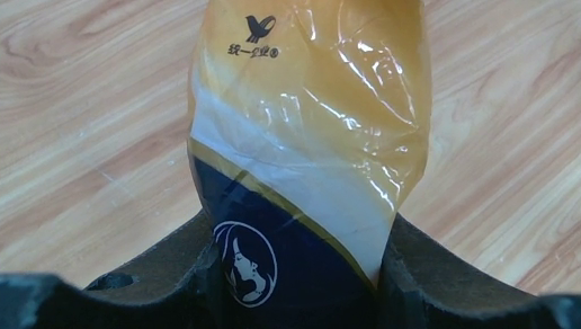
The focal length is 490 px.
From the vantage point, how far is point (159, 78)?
0.312m

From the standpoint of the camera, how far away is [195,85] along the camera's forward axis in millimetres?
88

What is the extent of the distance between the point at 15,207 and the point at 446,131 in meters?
0.270

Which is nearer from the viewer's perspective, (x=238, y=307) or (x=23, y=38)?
(x=238, y=307)

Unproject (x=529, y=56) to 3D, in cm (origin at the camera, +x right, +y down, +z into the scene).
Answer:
(17.8, -8.0, 35.1)

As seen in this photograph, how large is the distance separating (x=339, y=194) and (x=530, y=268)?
0.913 feet

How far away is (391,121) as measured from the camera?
0.258ft

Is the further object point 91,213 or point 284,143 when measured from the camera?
point 91,213

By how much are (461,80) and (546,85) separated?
0.221 ft

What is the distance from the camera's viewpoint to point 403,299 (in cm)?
7.5

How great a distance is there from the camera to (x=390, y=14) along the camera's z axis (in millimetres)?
81

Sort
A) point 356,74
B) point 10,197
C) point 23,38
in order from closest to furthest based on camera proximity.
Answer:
point 356,74 < point 10,197 < point 23,38

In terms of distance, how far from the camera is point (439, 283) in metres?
0.076

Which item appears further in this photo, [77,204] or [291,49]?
[77,204]

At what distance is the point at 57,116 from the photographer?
11.77 inches

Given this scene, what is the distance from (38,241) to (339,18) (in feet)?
0.852

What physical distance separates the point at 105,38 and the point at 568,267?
0.335 metres

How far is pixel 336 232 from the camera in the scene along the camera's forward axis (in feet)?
0.269

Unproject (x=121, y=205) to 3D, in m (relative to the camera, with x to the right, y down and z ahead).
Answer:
(-0.099, 0.024, 0.290)

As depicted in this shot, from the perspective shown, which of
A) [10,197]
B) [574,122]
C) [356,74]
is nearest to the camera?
[356,74]

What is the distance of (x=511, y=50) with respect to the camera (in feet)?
1.149

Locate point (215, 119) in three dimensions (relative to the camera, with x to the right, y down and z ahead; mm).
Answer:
(-13, -8, 83)
